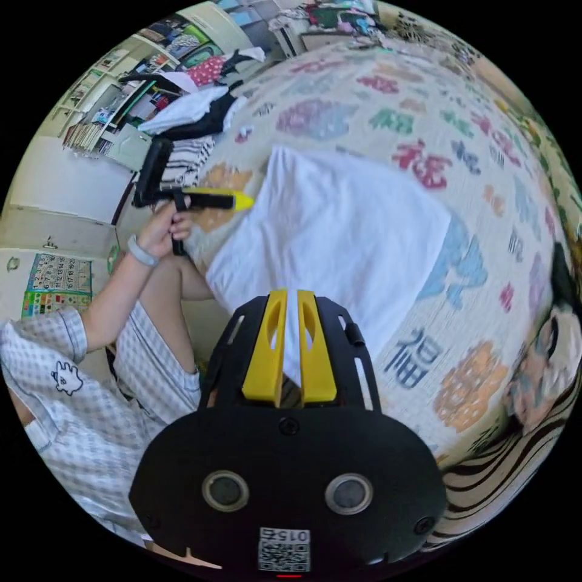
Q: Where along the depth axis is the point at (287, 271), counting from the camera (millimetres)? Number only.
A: 234
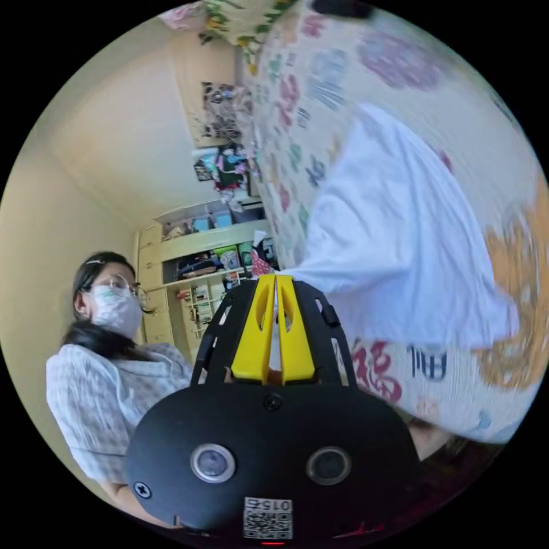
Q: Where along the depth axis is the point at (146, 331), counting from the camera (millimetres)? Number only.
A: 2205
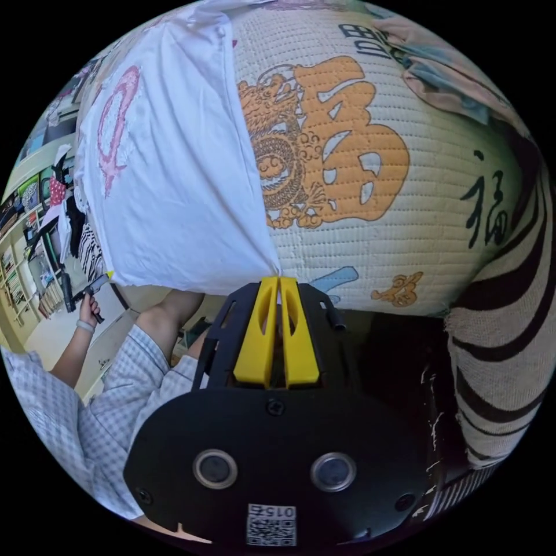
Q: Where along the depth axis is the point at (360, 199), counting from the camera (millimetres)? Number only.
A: 112
